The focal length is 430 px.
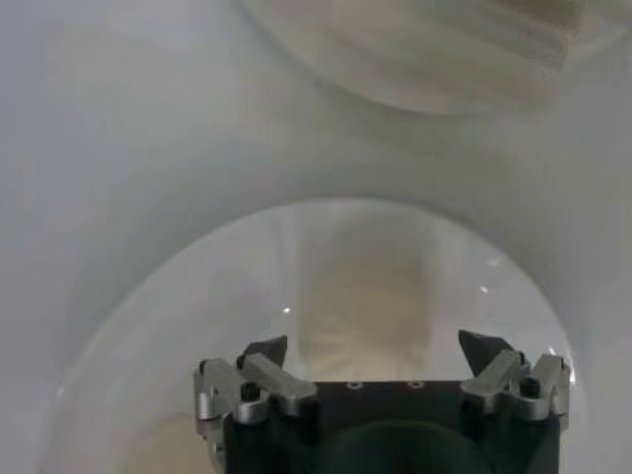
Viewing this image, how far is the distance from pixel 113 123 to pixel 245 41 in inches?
3.34

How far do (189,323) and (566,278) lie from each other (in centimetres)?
24.4

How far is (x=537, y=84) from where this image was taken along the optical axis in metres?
0.28

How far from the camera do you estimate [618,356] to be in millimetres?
282

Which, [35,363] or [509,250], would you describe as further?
[509,250]

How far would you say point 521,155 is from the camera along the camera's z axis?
0.27 meters

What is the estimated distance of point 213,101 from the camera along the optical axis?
0.802 ft

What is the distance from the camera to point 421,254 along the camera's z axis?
0.797 ft

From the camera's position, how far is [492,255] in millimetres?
245

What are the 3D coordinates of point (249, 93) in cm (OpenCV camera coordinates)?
(-3.7, -8.2, 24.8)

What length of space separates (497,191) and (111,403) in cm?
25.4

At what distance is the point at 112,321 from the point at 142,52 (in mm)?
143

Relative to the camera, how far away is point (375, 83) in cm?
25.4

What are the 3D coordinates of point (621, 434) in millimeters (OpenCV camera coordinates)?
(220, 142, 281)

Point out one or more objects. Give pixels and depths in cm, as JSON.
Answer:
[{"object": "pale bun", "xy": [366, 303], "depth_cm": 24.4}, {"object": "plate", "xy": [133, 335], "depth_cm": 21.9}]

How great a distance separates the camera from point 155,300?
0.22 m

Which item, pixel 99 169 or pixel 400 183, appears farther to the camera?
pixel 400 183

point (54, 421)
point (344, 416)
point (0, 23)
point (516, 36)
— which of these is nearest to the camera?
point (344, 416)
